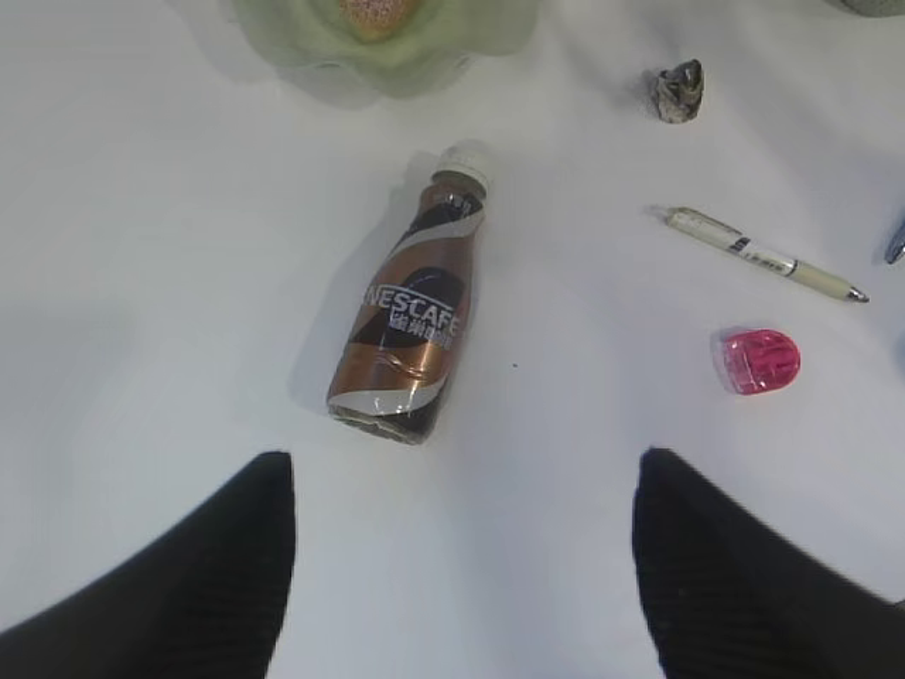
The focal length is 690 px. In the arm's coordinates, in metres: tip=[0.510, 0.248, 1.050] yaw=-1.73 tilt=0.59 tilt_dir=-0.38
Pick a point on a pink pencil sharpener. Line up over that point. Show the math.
Pink pencil sharpener: pixel (761, 361)
Going straight down, the gripper lands at: (385, 472)
Error right in the picture ~ 0.221 m
Error up in the picture ~ 0.067 m
Picture right, in the arm's axes = (cos(yaw), sin(yaw)) = (cos(-1.73), sin(-1.73)) = (-0.159, -0.987)
Picture up, in the arm's axes = (-sin(yaw), cos(yaw)) = (0.987, -0.159)
Move = error right * picture right + error up * picture up = 0.221 * (-0.159, -0.987) + 0.067 * (0.987, -0.159) = (0.031, -0.229) m
New position = tip + move = (0.510, 0.248) + (0.031, -0.229) = (0.541, 0.019) m
Distance to move = sqrt(0.031**2 + (-0.229)**2) = 0.231 m
Lined up before the move (within 0.02 m)? 0.231 >= 0.02, so no
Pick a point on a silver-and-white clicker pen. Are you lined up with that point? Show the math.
Silver-and-white clicker pen: pixel (686, 219)
Going straight down, the gripper lands at: (385, 472)
Error right in the picture ~ 0.183 m
Error up in the picture ~ 0.156 m
Picture right, in the arm's axes = (cos(yaw), sin(yaw)) = (cos(-1.73), sin(-1.73)) = (-0.159, -0.987)
Picture up, in the arm's axes = (-sin(yaw), cos(yaw)) = (0.987, -0.159)
Move = error right * picture right + error up * picture up = 0.183 * (-0.159, -0.987) + 0.156 * (0.987, -0.159) = (0.125, -0.205) m
New position = tip + move = (0.510, 0.248) + (0.125, -0.205) = (0.635, 0.043) m
Distance to move = sqrt(0.125**2 + (-0.205)**2) = 0.240 m
Lined up (within 0.02 m)? 0.240 >= 0.02, so no
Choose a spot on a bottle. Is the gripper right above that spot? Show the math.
Bottle: pixel (403, 347)
Going straight down, the gripper lands at: (385, 472)
Error right in the picture ~ 0.004 m
Error up in the picture ~ 0.061 m
Picture right, in the arm's axes = (cos(yaw), sin(yaw)) = (cos(-1.73), sin(-1.73)) = (-0.159, -0.987)
Picture up, in the arm's axes = (-sin(yaw), cos(yaw)) = (0.987, -0.159)
Move = error right * picture right + error up * picture up = 0.004 * (-0.159, -0.987) + 0.061 * (0.987, -0.159) = (0.060, -0.014) m
New position = tip + move = (0.510, 0.248) + (0.060, -0.014) = (0.570, 0.234) m
Distance to move = sqrt(0.060**2 + (-0.014)**2) = 0.062 m
Lined up (within 0.02 m)? 0.062 >= 0.02, so no
